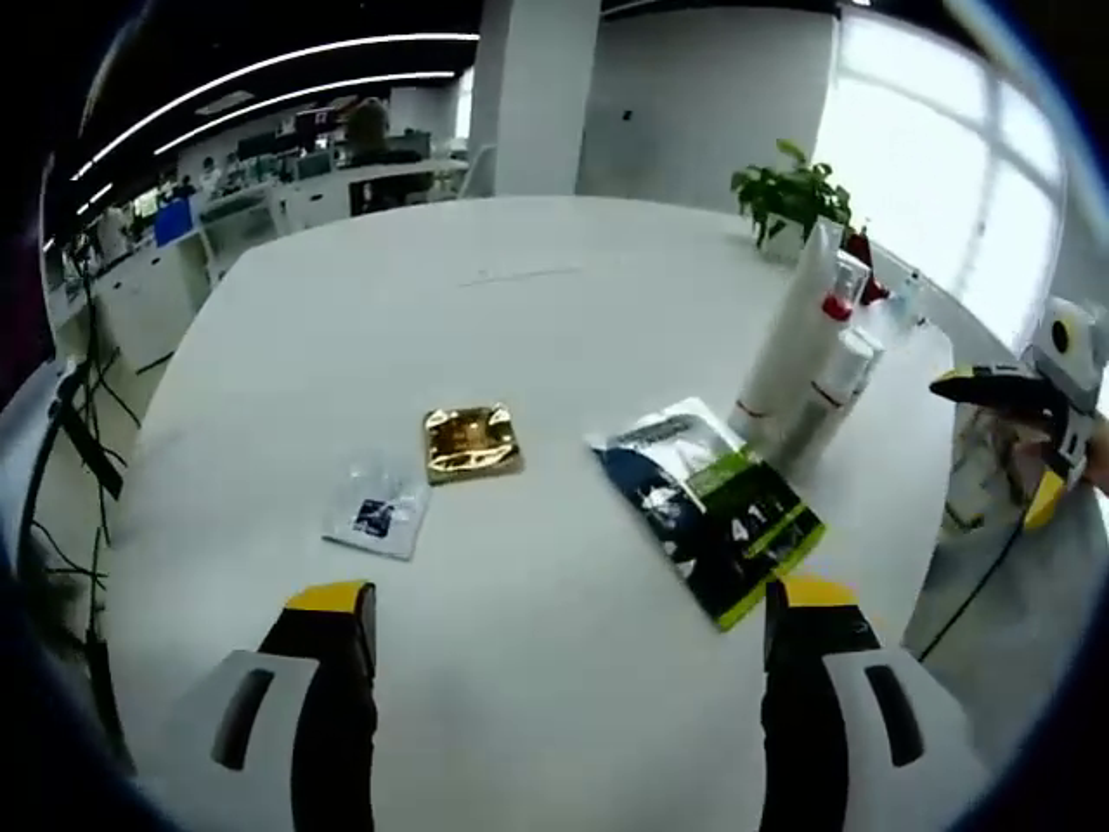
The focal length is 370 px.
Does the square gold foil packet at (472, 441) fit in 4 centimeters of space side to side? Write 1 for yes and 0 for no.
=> 0
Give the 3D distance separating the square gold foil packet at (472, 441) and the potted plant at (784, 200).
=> 94.3 centimeters
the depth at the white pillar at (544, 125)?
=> 217.2 centimeters
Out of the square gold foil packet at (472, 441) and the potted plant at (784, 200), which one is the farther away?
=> the potted plant
